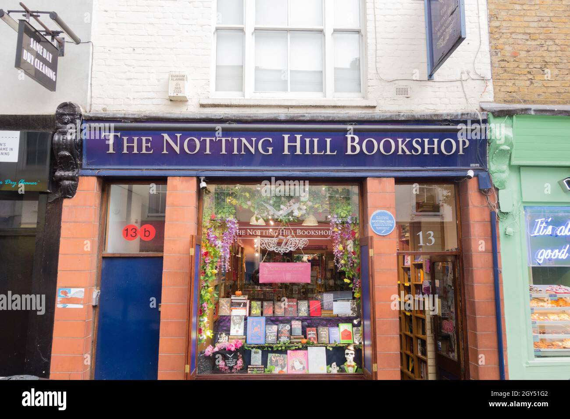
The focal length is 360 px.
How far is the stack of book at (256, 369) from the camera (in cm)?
528.5
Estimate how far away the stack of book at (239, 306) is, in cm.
554.7
